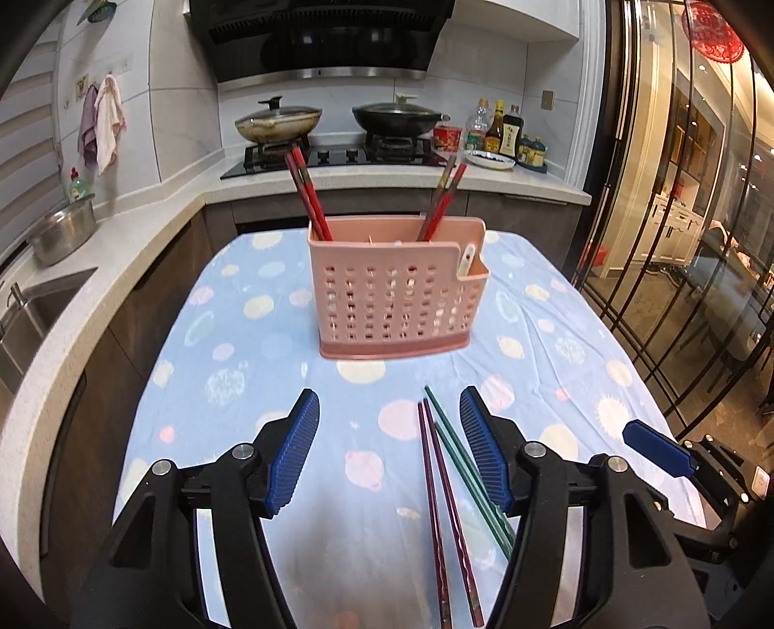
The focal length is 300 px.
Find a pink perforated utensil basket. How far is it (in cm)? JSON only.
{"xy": [391, 295], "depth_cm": 29.4}
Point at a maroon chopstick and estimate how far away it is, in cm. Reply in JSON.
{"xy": [434, 507], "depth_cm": 21.5}
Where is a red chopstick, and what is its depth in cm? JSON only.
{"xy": [296, 151], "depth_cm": 25.2}
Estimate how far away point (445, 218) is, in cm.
31.5
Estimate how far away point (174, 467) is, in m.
0.061
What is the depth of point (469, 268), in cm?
34.0
